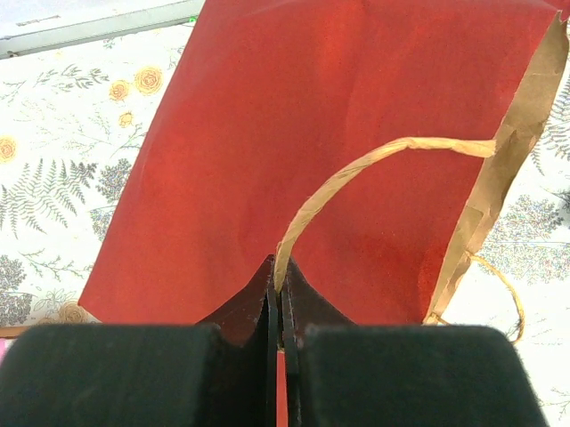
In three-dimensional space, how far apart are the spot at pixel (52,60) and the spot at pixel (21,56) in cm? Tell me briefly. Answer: Best guess: 4.8cm.
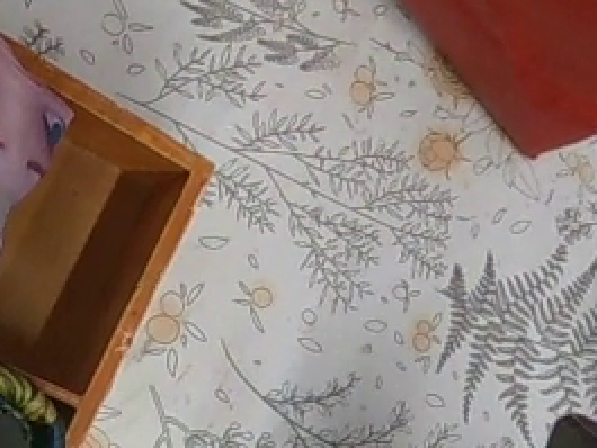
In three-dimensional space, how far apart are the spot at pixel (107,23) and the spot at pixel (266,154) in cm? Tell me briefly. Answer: Best guess: 7.7cm.
